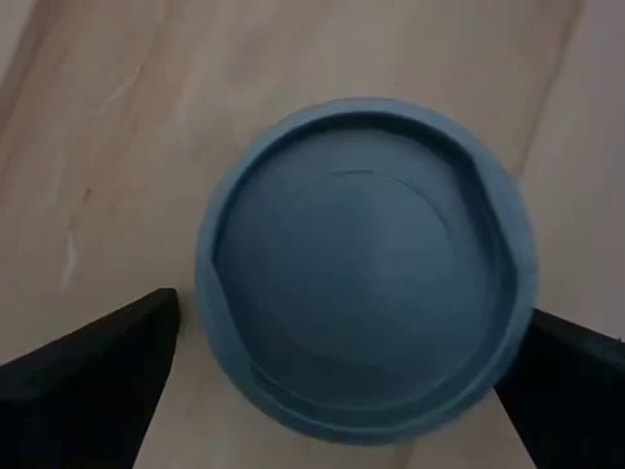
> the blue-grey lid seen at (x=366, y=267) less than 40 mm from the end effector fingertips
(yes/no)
yes
